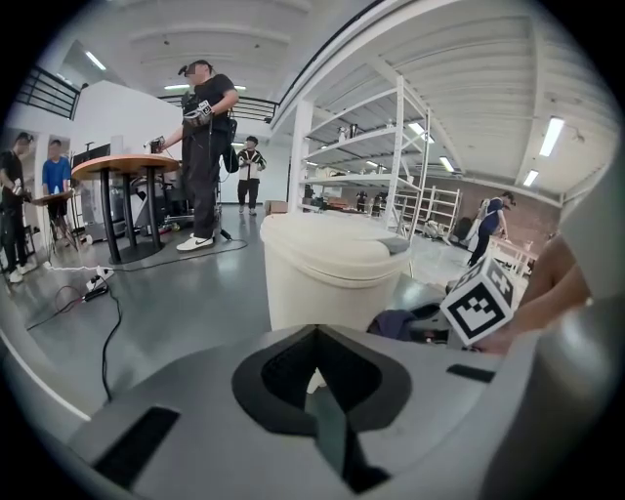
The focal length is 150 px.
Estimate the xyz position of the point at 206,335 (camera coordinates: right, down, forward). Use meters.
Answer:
(-0.392, 0.307, 0.426)

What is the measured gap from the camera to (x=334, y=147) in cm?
160.6

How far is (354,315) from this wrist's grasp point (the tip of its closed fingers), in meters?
0.091

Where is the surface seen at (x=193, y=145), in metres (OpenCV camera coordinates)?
(-0.868, -0.769, 0.751)

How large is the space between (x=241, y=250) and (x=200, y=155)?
812 mm

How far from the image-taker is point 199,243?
40.72 inches

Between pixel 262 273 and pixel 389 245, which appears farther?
pixel 262 273

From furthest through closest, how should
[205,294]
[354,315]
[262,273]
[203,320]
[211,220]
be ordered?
[211,220], [262,273], [205,294], [203,320], [354,315]

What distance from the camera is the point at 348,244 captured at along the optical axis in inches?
6.17

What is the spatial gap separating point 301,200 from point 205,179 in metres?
1.914

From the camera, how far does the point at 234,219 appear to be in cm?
233.6

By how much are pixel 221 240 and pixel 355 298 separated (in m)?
1.511

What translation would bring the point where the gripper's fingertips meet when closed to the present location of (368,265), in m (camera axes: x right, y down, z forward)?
(0.051, -0.039, 0.042)

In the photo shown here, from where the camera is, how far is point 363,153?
174.3 cm

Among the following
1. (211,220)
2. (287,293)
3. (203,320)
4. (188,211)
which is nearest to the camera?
(287,293)

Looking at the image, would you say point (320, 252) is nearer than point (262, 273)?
Yes

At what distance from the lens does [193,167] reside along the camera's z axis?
82.0 cm

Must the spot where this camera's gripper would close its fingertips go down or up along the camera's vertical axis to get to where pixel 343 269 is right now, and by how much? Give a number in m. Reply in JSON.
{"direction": "up", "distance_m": 0.035}

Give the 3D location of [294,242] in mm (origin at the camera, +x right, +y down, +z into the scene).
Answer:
(-24, -12, 186)

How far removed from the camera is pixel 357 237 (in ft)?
0.560

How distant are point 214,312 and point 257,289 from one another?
247mm

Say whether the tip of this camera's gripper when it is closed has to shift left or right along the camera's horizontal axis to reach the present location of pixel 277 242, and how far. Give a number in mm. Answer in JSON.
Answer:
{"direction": "left", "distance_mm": 62}

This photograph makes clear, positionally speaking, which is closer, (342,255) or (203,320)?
(342,255)

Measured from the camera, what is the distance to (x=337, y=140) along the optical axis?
2.235 meters

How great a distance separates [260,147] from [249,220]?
407.4 cm

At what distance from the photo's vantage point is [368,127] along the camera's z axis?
161.9 centimetres

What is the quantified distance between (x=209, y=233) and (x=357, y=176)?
4.896 ft
